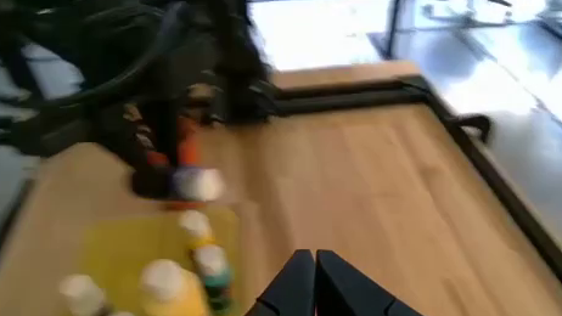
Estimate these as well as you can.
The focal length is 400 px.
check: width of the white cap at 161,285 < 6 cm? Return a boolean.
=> true
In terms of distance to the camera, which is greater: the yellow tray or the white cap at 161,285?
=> the yellow tray
